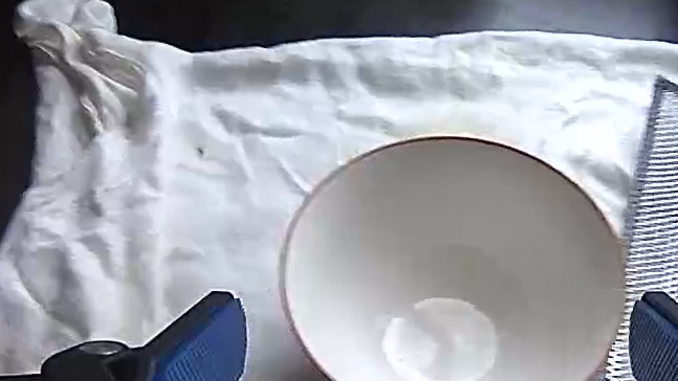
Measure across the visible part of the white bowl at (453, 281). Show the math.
Actual span ≈ 11.6 cm
Opposite edges: (281, 283), (621, 283)
Apparent span = 621 - 281 = 340 px
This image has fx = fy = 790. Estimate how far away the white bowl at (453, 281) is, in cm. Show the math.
Distance = focal length * actual span / apparent span = 790 * 11.6 / 340 = 27.0 cm
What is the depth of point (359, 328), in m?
0.272
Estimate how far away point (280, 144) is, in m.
0.371
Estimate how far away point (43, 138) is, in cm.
35.4
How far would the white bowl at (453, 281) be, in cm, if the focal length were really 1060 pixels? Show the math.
Distance = focal length * actual span / apparent span = 1060 * 11.6 / 340 = 36.2 cm
